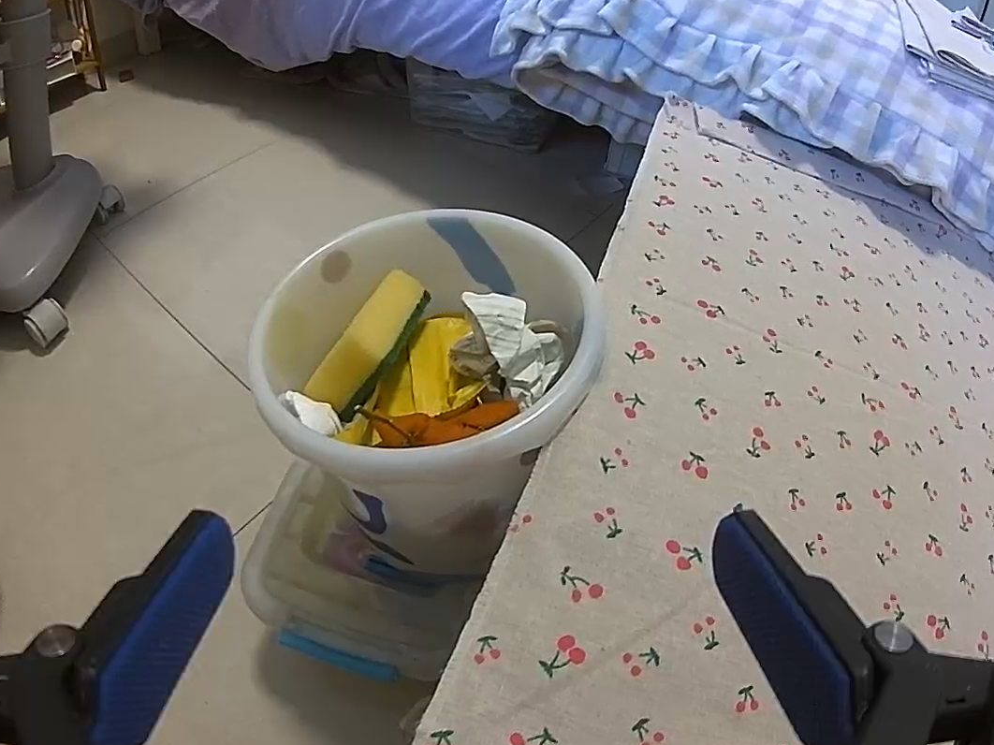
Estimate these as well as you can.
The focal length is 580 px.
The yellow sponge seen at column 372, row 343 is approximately 32 millimetres in width.
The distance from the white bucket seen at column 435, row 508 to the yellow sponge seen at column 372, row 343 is 92 millimetres.
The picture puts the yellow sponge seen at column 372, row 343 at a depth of 303 millimetres.
